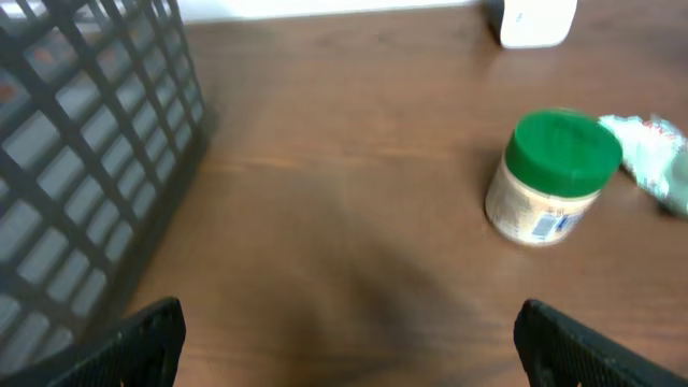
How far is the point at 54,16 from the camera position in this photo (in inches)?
6.48

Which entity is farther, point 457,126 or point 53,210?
point 457,126

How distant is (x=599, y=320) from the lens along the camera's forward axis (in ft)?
0.764

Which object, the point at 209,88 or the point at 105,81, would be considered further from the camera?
the point at 209,88

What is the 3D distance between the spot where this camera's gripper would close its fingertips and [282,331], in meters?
0.162

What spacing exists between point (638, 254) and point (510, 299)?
112 millimetres

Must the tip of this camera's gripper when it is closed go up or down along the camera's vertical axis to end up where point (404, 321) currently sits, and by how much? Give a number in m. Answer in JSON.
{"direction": "down", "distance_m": 0.054}

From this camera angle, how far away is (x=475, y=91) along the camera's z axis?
1.328ft

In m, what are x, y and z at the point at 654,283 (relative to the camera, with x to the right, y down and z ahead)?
(0.220, 0.064, 0.247)

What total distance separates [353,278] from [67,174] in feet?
0.611

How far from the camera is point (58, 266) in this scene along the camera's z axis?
0.180 metres

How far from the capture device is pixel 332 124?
380 millimetres

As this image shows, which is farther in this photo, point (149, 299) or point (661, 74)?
point (661, 74)

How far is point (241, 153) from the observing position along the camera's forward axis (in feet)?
1.169

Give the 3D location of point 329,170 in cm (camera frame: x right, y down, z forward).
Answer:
(-1.6, -2.3, 33.4)

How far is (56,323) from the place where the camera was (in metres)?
0.182

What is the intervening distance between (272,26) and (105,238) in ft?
1.434

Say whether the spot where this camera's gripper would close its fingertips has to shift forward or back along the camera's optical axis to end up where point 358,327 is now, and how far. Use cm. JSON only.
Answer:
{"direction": "forward", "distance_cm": 14.3}

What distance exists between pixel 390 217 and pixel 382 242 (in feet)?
0.085

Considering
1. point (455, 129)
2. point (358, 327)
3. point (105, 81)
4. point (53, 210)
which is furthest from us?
point (455, 129)

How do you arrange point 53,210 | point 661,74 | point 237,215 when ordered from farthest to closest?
point 661,74 → point 237,215 → point 53,210

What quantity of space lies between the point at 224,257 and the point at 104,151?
0.377ft

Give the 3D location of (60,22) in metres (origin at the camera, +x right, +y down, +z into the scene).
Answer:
(-0.139, -0.084, 0.168)

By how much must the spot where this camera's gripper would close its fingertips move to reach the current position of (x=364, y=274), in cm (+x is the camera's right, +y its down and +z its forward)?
(1.5, 2.7, 16.8)

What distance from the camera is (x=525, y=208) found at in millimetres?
243

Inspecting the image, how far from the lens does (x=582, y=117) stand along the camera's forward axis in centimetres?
23.9

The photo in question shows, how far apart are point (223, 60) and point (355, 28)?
0.199 metres
